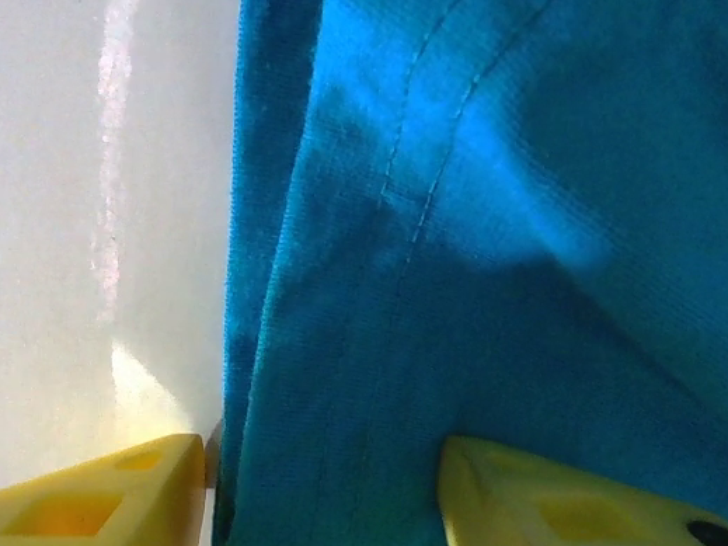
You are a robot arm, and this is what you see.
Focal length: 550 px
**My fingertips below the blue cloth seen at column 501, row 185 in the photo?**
Yes.

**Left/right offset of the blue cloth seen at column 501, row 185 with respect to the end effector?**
Right 2.3 cm.

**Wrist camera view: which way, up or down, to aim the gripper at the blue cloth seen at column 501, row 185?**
Up.

